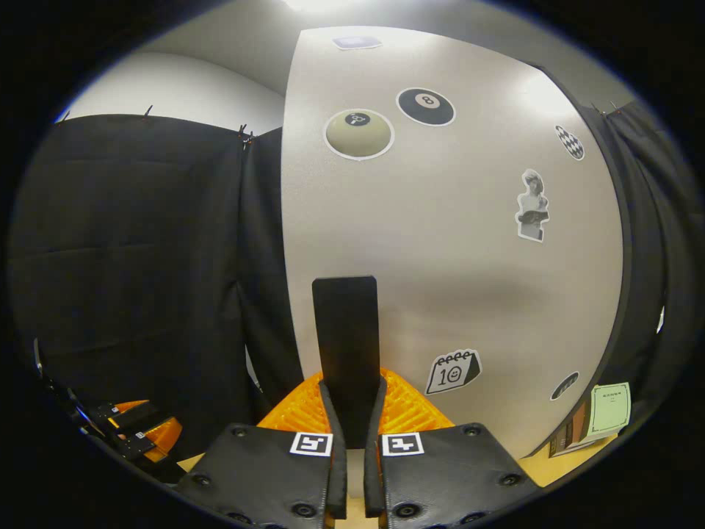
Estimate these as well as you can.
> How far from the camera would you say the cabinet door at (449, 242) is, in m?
Roughly 0.140 metres from the viewpoint.
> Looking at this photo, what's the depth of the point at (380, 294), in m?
Estimated at 0.142 metres.
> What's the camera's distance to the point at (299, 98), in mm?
145 millimetres from the camera.
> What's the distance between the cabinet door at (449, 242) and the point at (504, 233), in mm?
Straight line: 44 millimetres.
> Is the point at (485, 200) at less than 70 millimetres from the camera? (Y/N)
N.
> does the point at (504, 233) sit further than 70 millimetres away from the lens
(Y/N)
Y.
